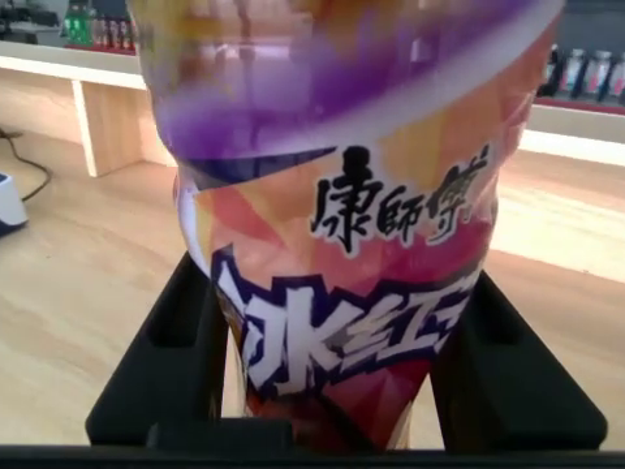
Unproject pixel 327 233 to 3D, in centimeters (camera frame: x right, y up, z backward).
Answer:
(0.2, 0.0, -6.4)

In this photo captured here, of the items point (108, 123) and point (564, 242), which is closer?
point (564, 242)

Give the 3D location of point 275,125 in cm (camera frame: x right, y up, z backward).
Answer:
(-0.5, 1.4, -5.6)

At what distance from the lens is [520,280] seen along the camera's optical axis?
1.654ft

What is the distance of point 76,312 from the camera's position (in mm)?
396

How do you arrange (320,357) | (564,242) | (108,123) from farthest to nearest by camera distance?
(108,123) > (564,242) > (320,357)

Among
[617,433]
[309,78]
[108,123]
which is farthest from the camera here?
[108,123]

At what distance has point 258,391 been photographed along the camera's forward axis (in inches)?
3.37

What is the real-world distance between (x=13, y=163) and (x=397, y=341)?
0.844 metres

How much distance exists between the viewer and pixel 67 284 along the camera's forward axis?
431 mm

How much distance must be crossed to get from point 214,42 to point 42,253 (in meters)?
0.525

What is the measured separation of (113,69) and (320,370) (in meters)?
0.588

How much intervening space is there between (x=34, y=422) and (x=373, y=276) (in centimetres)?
33.0

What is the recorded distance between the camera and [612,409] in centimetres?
35.4

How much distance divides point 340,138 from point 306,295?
27 mm

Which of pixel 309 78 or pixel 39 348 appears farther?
pixel 39 348

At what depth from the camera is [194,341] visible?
3.26 inches

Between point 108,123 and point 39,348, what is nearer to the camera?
point 39,348

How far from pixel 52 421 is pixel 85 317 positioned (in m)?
0.116

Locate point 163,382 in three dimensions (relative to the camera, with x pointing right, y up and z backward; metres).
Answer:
(-0.026, -0.025, -0.071)

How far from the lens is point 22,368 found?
1.086 feet

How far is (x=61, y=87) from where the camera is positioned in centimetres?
74.3

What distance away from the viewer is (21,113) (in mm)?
833
